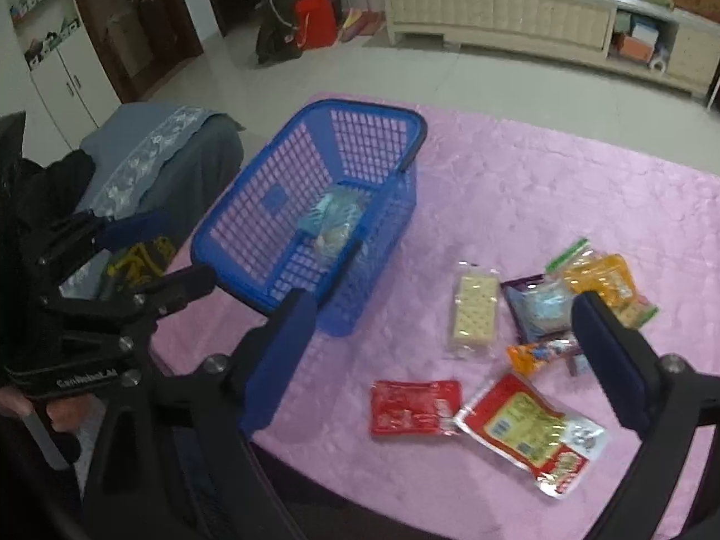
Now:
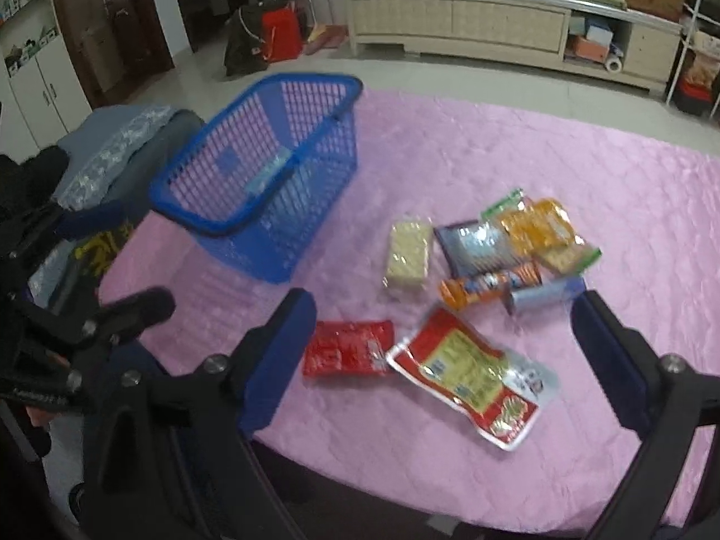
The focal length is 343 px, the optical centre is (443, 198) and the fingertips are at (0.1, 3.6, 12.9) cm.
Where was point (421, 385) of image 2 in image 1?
[486, 444]
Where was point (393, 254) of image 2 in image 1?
[461, 312]
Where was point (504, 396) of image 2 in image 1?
[560, 452]
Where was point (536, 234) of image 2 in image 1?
[601, 292]
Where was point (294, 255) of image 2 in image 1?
[355, 306]
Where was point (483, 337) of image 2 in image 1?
[546, 398]
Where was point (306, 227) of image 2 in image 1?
[366, 275]
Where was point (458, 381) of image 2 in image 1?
[521, 439]
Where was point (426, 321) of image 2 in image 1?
[492, 381]
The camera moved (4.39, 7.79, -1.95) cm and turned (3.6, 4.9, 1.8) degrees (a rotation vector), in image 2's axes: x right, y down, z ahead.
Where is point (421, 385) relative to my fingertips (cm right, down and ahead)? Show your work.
In image 1: (486, 444)
Lens distortion: too large to triangulate
Depth ≈ 25.5 cm
Right of the camera ≈ -1.8 cm
Down from the camera ≈ 15.7 cm
Offset = (right, down, depth) - fingertips = (-1.8, 15.7, 25.5) - (0.1, 3.6, 12.9) = (-1.9, 12.1, 12.6) cm
Between the fingers? no
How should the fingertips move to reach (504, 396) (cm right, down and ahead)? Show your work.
In image 1: (560, 452)
Lens distortion: too large to triangulate
Depth ≈ 25.1 cm
Right of the camera ≈ 5.2 cm
Down from the camera ≈ 16.8 cm
Offset = (right, down, depth) - fingertips = (5.2, 16.8, 25.1) - (0.1, 3.6, 12.9) = (5.1, 13.2, 12.2) cm
Between the fingers? no
